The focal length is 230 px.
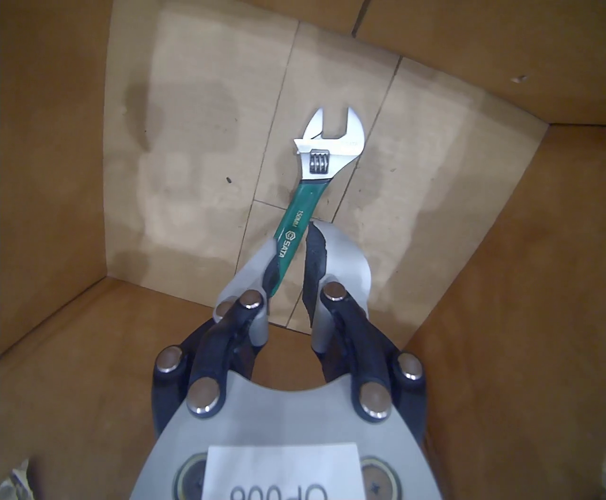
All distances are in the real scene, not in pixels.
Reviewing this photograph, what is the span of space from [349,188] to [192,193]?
0.111m

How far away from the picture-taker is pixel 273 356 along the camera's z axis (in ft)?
0.605

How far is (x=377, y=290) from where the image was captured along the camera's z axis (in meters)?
0.190

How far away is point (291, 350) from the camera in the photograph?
195 millimetres

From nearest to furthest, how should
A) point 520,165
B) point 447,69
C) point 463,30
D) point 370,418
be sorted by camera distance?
point 370,418 → point 463,30 → point 447,69 → point 520,165

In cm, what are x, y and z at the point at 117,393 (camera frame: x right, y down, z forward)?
(-10.4, 8.9, 12.7)

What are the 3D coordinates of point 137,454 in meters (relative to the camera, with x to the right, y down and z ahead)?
(-0.080, 0.108, 0.106)

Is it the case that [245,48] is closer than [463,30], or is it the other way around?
[463,30]

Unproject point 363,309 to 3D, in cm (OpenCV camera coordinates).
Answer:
(2.5, 2.4, 8.1)

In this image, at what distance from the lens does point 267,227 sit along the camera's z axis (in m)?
0.172

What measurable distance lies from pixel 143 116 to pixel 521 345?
27.2cm

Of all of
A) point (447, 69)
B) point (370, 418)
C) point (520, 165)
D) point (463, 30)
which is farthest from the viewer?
point (520, 165)

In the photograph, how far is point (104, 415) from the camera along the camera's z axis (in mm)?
116

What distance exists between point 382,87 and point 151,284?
230mm

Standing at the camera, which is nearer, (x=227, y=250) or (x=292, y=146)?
(x=292, y=146)

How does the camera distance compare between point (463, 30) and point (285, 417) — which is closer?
point (285, 417)

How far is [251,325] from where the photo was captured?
79mm

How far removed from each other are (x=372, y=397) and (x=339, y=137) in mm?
139

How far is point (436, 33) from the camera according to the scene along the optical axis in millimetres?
90

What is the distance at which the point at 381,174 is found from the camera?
151mm

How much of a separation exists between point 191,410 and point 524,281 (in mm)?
182

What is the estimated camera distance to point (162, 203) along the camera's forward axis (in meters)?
0.167

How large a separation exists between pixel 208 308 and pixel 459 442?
0.698 ft
